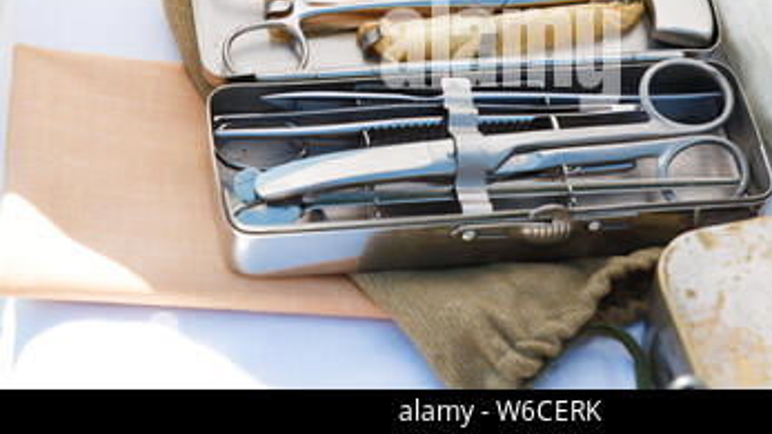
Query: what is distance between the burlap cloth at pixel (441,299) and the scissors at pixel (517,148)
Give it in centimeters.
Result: 5.5 centimeters
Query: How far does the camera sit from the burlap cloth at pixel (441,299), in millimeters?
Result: Looks like 607 millimeters.
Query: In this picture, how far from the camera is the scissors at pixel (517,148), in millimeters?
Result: That's 610 millimeters.
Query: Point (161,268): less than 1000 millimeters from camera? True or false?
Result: true
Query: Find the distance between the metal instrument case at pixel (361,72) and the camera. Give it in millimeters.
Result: 636 millimeters, roughly.
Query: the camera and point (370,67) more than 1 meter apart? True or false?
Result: false
